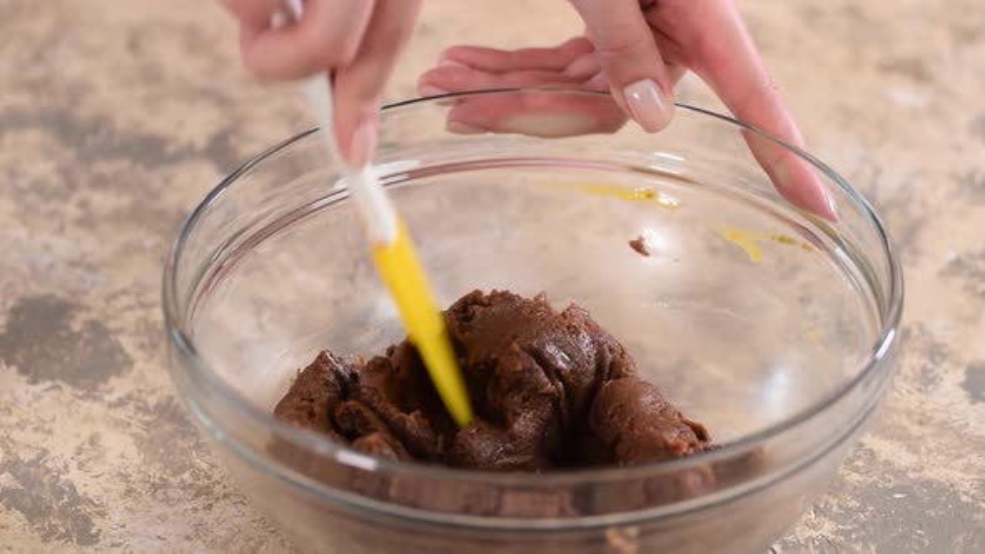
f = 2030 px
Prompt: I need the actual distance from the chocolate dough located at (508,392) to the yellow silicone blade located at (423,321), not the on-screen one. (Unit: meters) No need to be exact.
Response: 0.04 meters

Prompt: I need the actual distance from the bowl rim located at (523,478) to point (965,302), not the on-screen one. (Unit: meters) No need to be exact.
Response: 0.31 meters

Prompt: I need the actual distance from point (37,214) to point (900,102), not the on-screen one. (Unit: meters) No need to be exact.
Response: 0.40 meters

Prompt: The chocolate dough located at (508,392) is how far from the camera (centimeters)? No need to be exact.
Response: 67 centimeters

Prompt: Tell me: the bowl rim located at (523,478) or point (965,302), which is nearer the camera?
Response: the bowl rim located at (523,478)

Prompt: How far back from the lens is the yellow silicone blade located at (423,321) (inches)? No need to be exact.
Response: 26 inches

